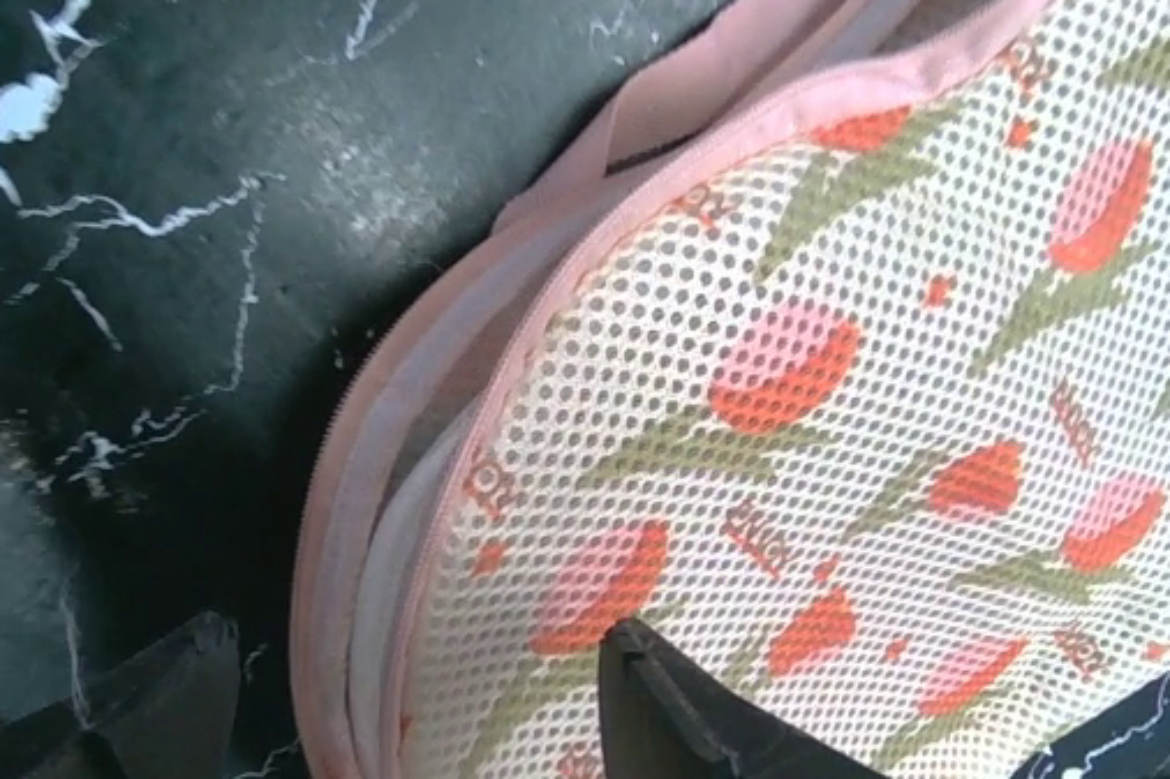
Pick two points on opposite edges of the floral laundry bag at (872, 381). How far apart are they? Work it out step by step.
True size ≈ 18.2 cm
Edge pixels: (650, 67), (1104, 708)
Size in pixels = √((1104 − 650)² + (708 − 67)²) = 785 px
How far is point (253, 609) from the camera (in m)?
0.213
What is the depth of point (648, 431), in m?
0.159
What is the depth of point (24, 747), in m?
0.092
